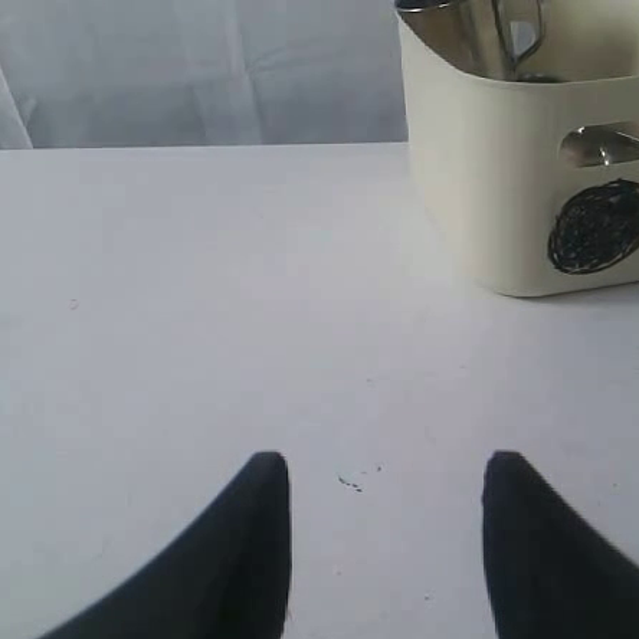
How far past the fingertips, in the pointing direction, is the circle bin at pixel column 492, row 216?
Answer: 0.315 metres.
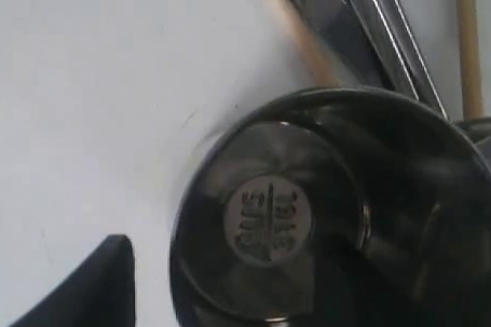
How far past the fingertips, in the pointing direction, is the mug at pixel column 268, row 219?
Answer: 0.073 metres.
